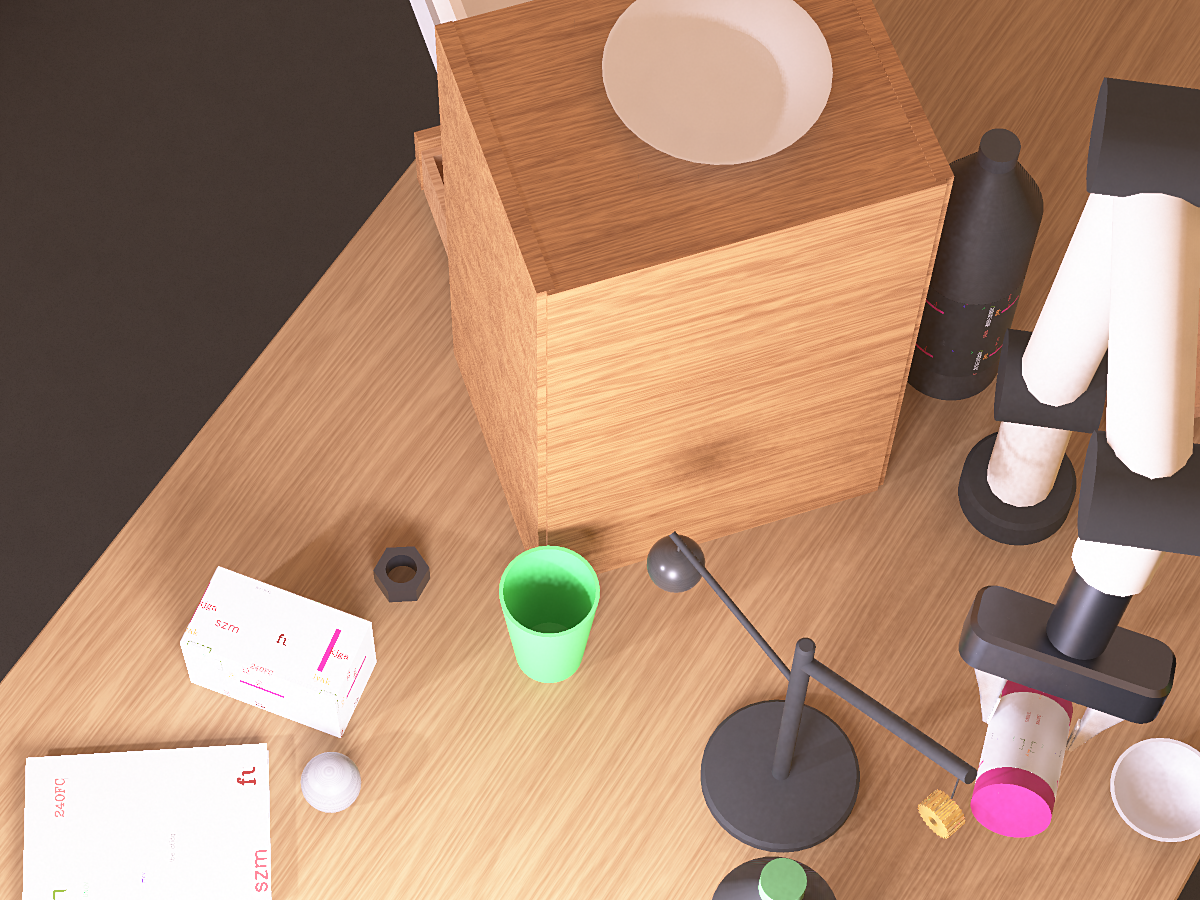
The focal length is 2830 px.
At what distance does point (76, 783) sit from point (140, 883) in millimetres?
96

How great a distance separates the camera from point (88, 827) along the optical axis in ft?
7.022

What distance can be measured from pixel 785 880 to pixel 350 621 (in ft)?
1.567

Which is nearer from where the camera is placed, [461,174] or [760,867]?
[760,867]

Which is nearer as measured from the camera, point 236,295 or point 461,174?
point 461,174

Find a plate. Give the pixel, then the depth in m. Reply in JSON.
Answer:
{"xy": [717, 76], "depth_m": 1.931}

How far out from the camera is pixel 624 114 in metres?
1.900

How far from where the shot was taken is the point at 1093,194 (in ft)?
5.810

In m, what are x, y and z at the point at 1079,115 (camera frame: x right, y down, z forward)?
(0.419, -0.292, 2.476)

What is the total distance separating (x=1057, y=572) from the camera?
2270 mm

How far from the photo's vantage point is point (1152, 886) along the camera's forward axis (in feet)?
7.050

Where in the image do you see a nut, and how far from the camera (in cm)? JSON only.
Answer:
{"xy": [394, 561], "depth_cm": 225.2}

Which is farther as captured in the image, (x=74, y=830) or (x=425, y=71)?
(x=425, y=71)

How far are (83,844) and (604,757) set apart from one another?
1.315ft

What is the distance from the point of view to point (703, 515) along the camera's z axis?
2232mm

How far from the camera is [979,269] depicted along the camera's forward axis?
2158mm

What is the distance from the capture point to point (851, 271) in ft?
6.438

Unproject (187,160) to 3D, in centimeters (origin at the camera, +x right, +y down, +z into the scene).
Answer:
(-46.4, -32.6, 318.8)

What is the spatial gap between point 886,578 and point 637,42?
0.544 m
